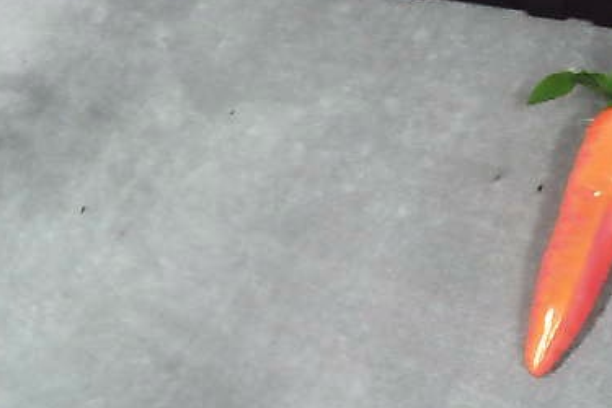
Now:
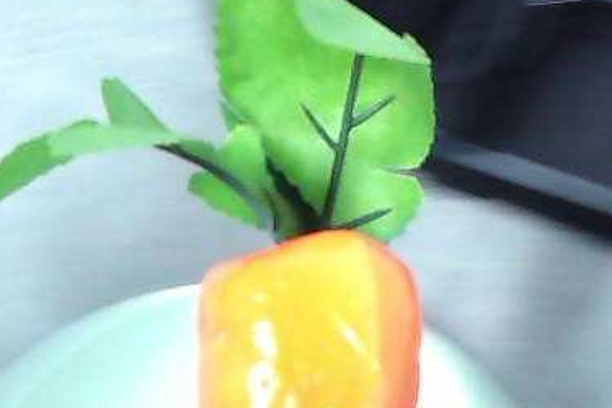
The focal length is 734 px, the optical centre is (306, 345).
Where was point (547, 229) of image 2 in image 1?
[475, 8]
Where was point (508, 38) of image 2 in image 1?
out of view
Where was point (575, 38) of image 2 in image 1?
out of view
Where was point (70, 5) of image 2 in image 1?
out of view
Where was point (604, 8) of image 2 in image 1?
out of view
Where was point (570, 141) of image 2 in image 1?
out of view
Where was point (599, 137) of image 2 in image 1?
out of view
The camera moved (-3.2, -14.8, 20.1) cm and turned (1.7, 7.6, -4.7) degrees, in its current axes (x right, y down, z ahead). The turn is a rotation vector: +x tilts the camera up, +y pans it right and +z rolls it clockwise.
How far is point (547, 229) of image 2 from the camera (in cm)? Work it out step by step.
Same point in image 1: (475, 8)
Lens distortion: small
Without the rotation = (475, 8) rotated by (-1.7, -7.6, 4.7) degrees = (399, 52)
Disparity in y = 52 − 229 = -177 px
Pixels from centre = 52 − 345 = -293 px
Depth = (focal length × move down − pixels from centre × move ahead) / disparity = (734 × (-14.8) − (-293) × 20.1) / (-177) = (-10863.2 − (-5889.3)) / (-177) = -4973.9 / (-177) = 28.1 cm
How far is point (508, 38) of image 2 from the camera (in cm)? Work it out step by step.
Same point in image 1: out of view, so can't triangulate
Depth ≈ 30.1 cm
